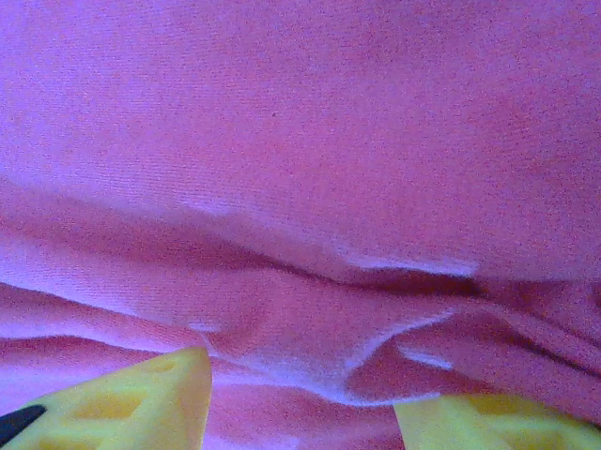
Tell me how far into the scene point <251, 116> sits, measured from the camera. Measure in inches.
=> 3
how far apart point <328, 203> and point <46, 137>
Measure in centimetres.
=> 7
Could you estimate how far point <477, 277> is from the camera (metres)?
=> 0.07
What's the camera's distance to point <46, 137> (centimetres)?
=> 9
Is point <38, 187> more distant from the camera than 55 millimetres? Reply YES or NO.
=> YES
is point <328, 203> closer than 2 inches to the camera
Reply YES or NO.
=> NO
